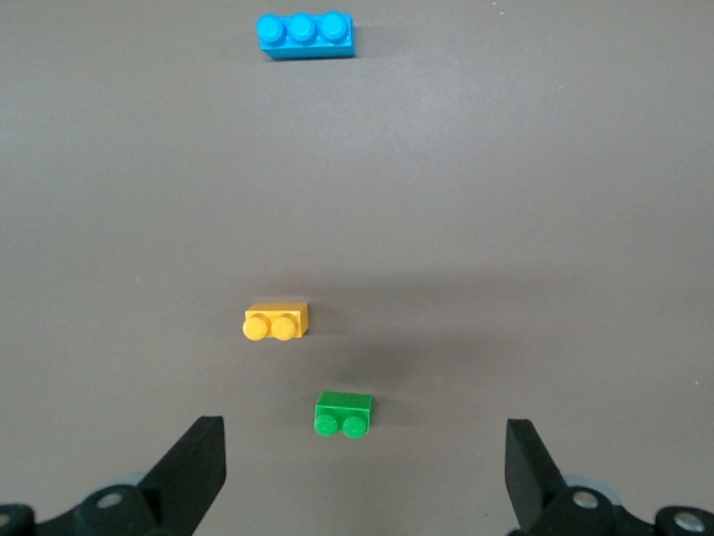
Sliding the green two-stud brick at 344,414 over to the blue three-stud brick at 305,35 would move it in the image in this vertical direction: up.
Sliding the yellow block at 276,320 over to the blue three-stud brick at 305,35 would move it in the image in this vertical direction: up.
